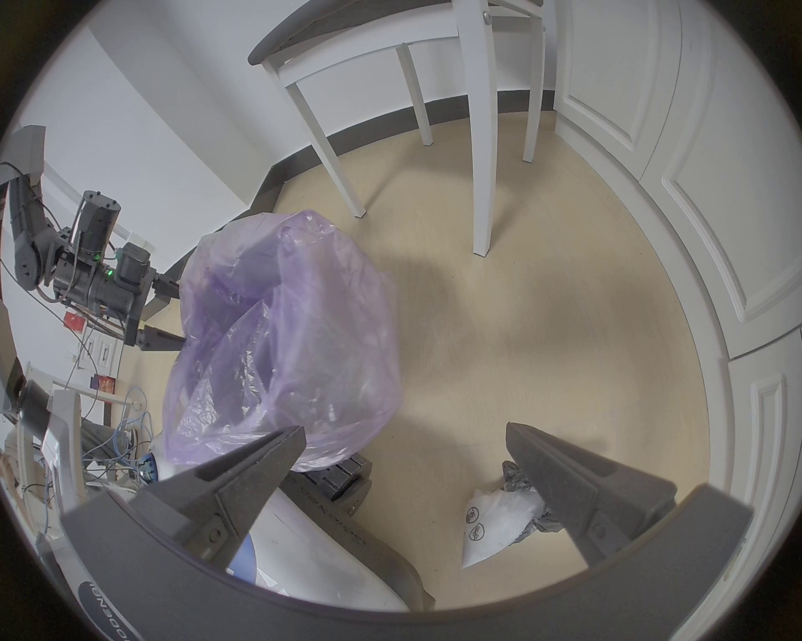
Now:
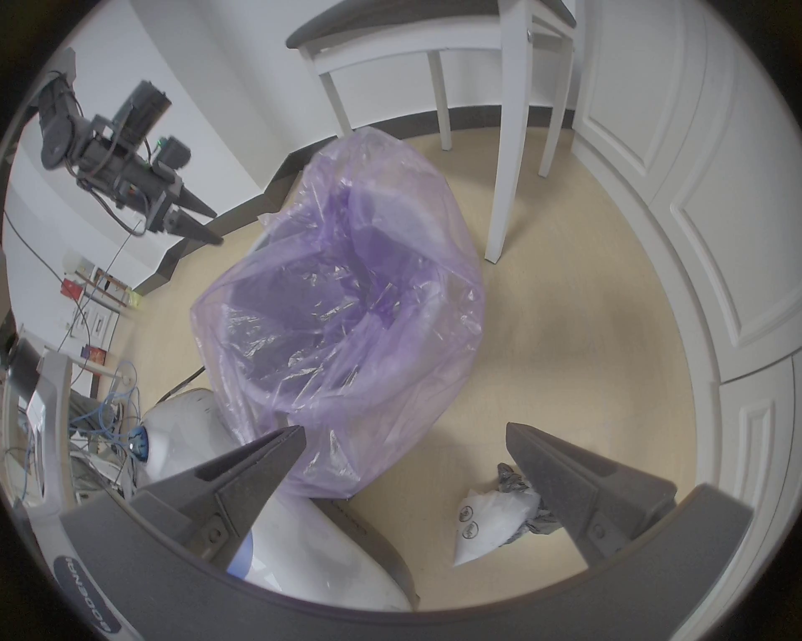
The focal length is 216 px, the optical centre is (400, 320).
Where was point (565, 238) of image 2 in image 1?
[555, 223]
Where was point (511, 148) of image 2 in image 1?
[483, 138]
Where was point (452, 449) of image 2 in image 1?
[454, 450]
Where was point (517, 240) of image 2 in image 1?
[506, 230]
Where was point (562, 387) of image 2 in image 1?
[563, 378]
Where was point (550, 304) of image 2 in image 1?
[545, 293]
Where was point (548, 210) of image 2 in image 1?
[535, 196]
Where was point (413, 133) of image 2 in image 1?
[392, 132]
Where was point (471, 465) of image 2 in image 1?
[475, 465]
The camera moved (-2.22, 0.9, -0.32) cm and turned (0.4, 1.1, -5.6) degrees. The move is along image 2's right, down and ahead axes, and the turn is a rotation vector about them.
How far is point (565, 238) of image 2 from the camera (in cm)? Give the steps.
In image 1: (555, 223)
Lens distortion: too large to triangulate
Estimated depth ≈ 39.1 cm
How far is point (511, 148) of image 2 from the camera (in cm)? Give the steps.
In image 1: (483, 138)
Lens distortion: too large to triangulate
Estimated depth ≈ 19.5 cm
